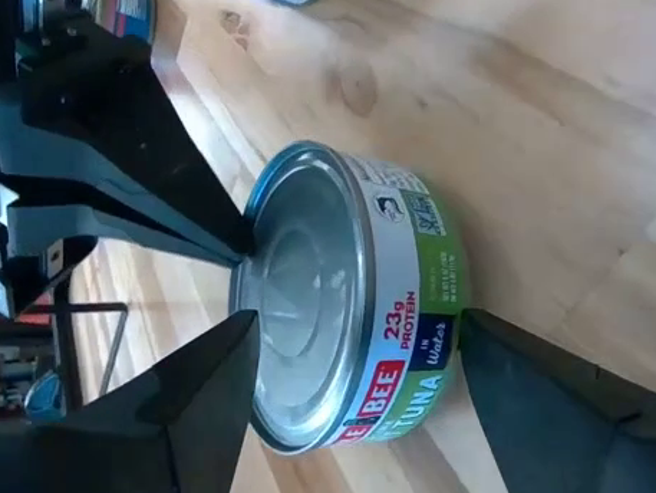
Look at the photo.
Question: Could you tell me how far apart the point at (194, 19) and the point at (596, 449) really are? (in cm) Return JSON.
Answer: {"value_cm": 31.7}

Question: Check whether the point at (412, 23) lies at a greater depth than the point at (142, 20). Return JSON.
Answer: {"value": false}

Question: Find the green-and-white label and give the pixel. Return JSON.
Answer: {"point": [435, 283]}

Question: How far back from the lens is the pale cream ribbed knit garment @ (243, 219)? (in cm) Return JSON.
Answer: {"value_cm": null}

